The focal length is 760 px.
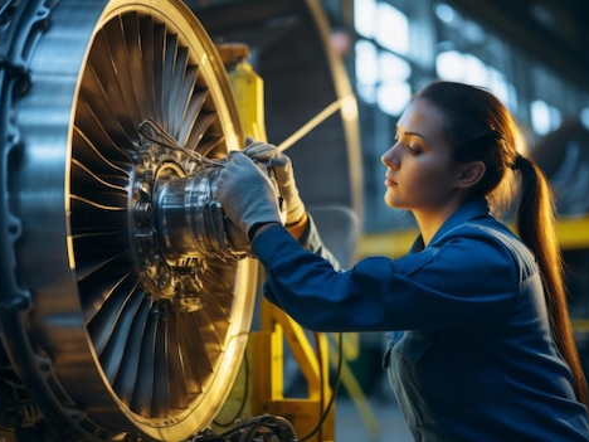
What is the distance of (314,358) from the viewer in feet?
7.47

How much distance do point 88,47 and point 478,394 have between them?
0.89 meters

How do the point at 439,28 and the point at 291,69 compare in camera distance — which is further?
the point at 439,28

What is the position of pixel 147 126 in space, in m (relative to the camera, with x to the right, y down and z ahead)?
(-0.30, -0.19, 1.55)

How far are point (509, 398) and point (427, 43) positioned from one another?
10.5m

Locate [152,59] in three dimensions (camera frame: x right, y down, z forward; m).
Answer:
(-0.30, -0.35, 1.63)

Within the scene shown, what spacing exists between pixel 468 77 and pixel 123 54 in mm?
11761

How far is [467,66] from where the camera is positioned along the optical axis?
41.9ft

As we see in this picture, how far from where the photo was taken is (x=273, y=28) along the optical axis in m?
3.81

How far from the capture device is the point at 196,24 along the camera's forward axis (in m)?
1.74

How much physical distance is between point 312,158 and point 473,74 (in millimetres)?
9398

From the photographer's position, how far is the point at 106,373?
1.40 metres

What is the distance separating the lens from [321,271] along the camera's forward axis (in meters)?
1.26

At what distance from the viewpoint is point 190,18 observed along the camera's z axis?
1712 mm

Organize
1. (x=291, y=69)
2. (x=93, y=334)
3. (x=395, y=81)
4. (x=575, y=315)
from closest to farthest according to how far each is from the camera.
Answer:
(x=93, y=334)
(x=291, y=69)
(x=575, y=315)
(x=395, y=81)

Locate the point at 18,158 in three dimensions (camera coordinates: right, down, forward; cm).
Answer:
(-44, -10, 122)

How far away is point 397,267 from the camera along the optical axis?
127cm

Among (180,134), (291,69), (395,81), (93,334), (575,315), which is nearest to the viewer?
(93,334)

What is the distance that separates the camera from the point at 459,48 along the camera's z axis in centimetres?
1254

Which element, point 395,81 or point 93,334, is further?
point 395,81

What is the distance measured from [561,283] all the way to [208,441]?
863mm

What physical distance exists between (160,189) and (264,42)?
2555mm

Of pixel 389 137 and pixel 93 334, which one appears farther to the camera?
pixel 389 137
